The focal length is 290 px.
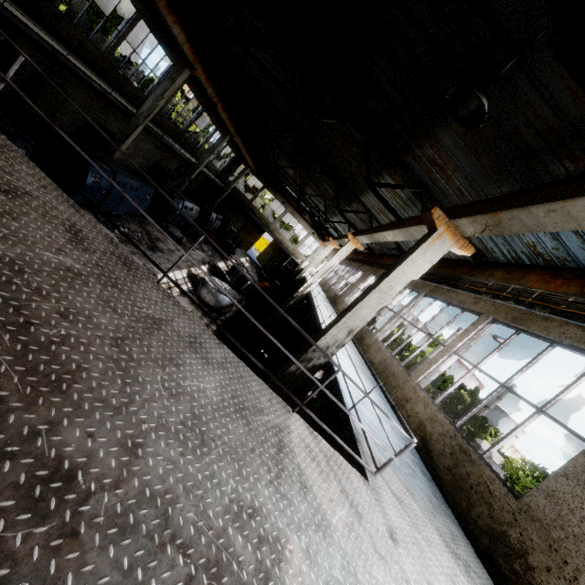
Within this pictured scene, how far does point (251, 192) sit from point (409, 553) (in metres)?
41.2

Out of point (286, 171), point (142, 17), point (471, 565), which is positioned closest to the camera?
point (471, 565)

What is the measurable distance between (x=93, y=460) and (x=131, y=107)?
1984cm

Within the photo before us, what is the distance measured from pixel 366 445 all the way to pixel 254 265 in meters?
32.5

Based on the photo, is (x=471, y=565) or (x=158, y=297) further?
(x=471, y=565)

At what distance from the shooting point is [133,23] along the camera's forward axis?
1416 cm

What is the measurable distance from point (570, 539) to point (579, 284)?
5.05 m

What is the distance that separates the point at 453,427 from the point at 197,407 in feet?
19.9

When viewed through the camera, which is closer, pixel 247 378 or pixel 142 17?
pixel 247 378

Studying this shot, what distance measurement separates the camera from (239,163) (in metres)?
36.5

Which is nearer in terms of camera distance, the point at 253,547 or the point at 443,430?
the point at 253,547

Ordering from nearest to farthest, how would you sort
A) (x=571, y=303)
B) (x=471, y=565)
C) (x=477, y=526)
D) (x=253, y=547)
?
1. (x=253, y=547)
2. (x=471, y=565)
3. (x=477, y=526)
4. (x=571, y=303)

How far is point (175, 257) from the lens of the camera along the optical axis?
16.4 metres

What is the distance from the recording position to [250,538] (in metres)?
1.49

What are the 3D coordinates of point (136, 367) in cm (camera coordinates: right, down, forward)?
(-94, 45, 176)

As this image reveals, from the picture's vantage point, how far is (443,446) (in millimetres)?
5801

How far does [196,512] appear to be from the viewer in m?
1.37

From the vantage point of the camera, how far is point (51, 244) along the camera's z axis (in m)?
2.01

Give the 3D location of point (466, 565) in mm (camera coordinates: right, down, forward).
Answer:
(2096, 3285, 3521)

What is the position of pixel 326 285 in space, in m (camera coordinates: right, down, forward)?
(3.45, -0.69, 29.42)

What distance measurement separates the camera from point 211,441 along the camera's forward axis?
178 centimetres

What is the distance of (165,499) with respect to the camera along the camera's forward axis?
1302 mm

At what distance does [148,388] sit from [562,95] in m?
6.49
